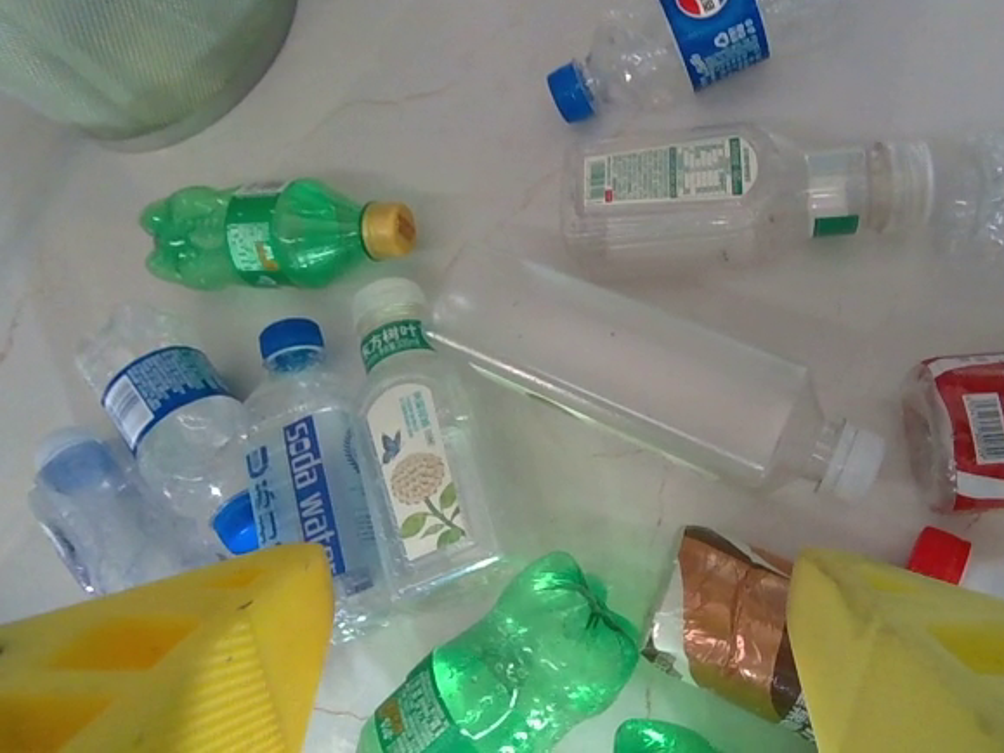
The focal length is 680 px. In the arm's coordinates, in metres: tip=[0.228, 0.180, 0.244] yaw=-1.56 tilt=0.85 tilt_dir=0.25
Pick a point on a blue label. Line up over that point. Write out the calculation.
Blue label: pixel (711, 7)
Going straight down, the gripper lands at: (676, 587)
Gap right in the image ≈ 0.031 m
Gap up in the image ≈ 0.266 m
Image right, in the arm's axes = (cos(yaw), sin(yaw)) = (cos(-1.56), sin(-1.56)) = (0.011, -1.000)
Image up, in the arm's axes = (-sin(yaw), cos(yaw)) = (1.000, 0.011)
Move = gap right · image right + gap up · image up = 0.031 · (0.011, -1.000) + 0.266 · (1.000, 0.011) = (0.266, -0.028) m
Goal = tip + move = (0.228, 0.180) + (0.266, -0.028) = (0.494, 0.152) m
Length of the move = √(0.266² + (-0.028)²) = 0.267 m
Lined up to begin with (within 0.02 m)? 0.267 ≥ 0.02, so no
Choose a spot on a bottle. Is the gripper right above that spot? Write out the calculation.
Bottle: pixel (295, 233)
Going straight down, the gripper lands at: (676, 587)
Gap right in the image ≈ -0.190 m
Gap up in the image ≈ 0.173 m
Image right, in the arm's axes = (cos(yaw), sin(yaw)) = (cos(-1.56), sin(-1.56)) = (0.011, -1.000)
Image up, in the arm's axes = (-sin(yaw), cos(yaw)) = (1.000, 0.011)
Move = gap right · image right + gap up · image up = -0.190 · (0.011, -1.000) + 0.173 · (1.000, 0.011) = (0.171, 0.192) m
Goal = tip + move = (0.228, 0.180) + (0.171, 0.192) = (0.399, 0.372) m
Length of the move = √(0.171² + 0.192²) = 0.257 m
Lined up (within 0.02 m)? 0.257 ≥ 0.02, so no
